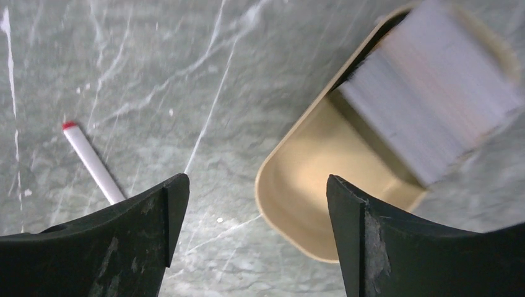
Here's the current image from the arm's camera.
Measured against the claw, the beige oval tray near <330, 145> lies right.
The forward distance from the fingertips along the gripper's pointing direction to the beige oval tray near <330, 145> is 68 mm.
